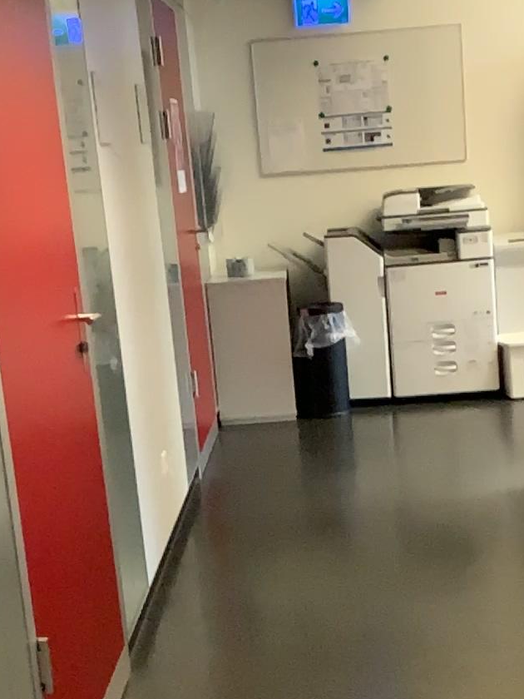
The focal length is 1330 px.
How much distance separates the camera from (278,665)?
372 centimetres

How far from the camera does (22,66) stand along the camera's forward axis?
10.3 feet

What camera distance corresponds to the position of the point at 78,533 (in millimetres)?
3311

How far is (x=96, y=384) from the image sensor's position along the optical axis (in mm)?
3684

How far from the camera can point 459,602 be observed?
408 centimetres
